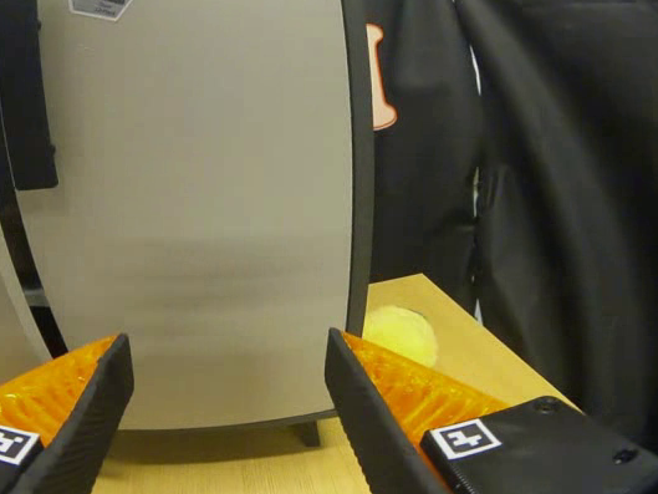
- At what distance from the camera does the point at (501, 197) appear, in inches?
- approximately 40.2 inches
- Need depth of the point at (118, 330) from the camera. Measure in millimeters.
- approximately 286 millimeters
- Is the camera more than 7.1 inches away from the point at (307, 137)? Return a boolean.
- true
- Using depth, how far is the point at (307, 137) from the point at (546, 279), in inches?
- approximately 34.5 inches
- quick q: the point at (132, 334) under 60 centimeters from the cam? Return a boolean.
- true
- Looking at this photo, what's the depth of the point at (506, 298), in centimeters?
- approximately 99.2 centimeters
